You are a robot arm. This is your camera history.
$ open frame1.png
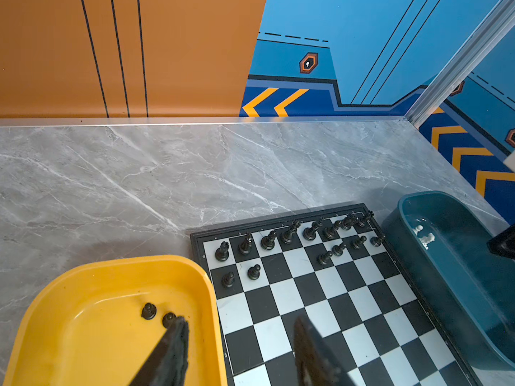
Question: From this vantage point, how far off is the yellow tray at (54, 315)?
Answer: The camera is 220 mm from the yellow tray at (54, 315).

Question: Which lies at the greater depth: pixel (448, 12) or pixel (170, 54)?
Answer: That's pixel (448, 12).

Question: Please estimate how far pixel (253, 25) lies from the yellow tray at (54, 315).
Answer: About 480 mm, straight-line.

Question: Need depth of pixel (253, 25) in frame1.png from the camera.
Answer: Depth: 428 mm.

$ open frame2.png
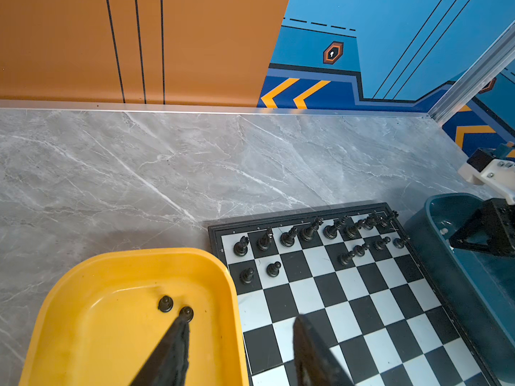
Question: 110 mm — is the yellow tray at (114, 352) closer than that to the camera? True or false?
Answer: False

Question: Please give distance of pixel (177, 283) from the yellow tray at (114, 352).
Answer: approx 83 mm

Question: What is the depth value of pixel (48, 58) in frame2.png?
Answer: Roughly 354 mm.

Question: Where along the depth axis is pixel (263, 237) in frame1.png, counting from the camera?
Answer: 346 mm from the camera.

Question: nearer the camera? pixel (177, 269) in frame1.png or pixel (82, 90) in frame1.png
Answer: Pixel (177, 269) in frame1.png is nearer.

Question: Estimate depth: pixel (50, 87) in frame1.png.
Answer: That's 382 mm.

